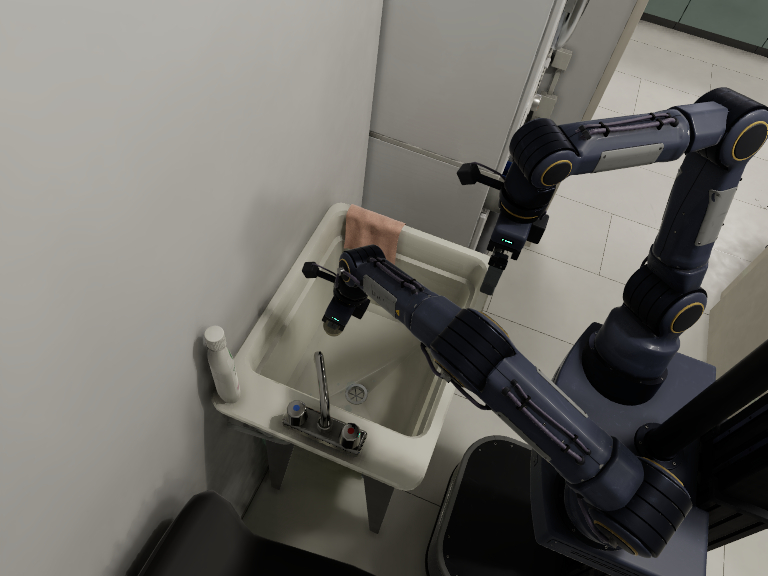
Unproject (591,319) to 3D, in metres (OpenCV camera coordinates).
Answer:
(0.844, 0.128, 2.385)

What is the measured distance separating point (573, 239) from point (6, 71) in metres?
2.455

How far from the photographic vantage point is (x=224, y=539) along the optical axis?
3.853ft

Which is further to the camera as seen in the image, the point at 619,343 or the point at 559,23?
the point at 559,23

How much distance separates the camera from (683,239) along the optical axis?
0.945 meters

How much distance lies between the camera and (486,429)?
2.060 m

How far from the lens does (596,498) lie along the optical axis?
80.8 centimetres

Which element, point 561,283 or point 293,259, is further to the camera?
point 561,283

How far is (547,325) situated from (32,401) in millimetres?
1995

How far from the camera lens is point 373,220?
1.442 metres

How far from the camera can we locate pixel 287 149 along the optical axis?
107.8cm

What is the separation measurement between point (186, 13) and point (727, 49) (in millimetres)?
4089

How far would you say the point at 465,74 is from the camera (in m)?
1.362

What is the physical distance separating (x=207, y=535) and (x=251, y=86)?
2.675 feet

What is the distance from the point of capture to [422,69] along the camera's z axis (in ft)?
4.573

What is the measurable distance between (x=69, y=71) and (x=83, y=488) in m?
0.575

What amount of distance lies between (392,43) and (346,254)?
626 mm

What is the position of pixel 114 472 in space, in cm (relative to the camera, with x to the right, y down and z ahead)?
(-41.0, 28.0, 89.1)

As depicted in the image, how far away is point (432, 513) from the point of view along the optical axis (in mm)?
1874

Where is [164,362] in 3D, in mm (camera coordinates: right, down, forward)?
(-343, 116, 916)

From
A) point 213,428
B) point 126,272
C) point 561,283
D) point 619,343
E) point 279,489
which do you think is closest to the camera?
point 126,272

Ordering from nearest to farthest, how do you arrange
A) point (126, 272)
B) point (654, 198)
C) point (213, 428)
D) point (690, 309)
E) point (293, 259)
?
point (126, 272)
point (690, 309)
point (213, 428)
point (293, 259)
point (654, 198)

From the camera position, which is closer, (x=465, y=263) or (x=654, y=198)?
(x=465, y=263)
